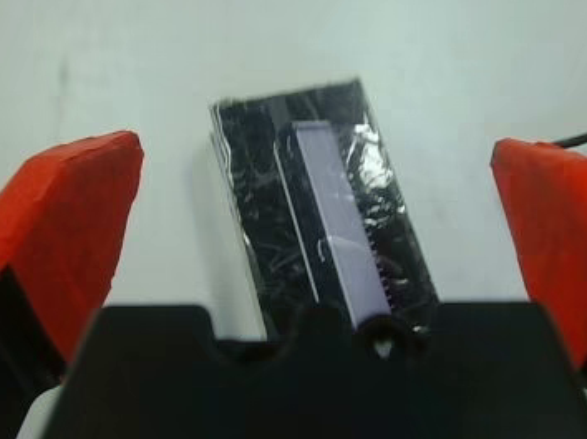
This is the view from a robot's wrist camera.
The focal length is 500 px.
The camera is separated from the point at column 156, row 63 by 19 cm.
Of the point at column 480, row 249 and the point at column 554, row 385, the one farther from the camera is the point at column 480, row 249.
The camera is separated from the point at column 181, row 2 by 20 cm.
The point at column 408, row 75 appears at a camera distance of 21 cm.
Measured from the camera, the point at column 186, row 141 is 19 cm away.
